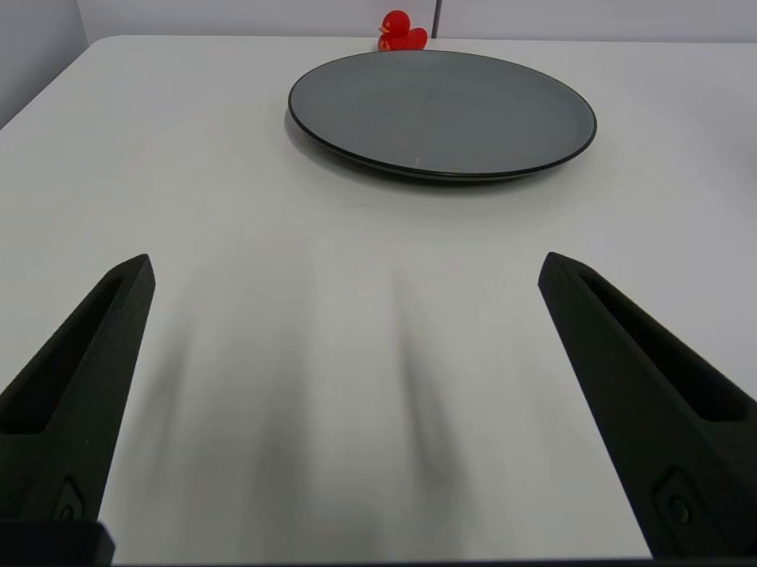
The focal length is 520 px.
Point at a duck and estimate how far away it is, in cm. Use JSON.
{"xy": [401, 32], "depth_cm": 50.0}
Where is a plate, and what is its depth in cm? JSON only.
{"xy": [440, 113], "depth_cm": 41.4}
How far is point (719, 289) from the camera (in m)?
0.27
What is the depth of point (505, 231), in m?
0.31
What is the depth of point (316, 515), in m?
0.18
